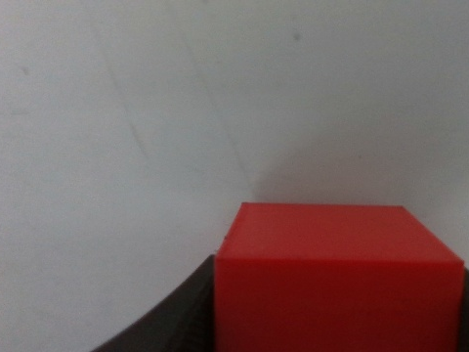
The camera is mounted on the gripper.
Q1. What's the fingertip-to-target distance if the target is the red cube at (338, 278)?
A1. 0.024 metres

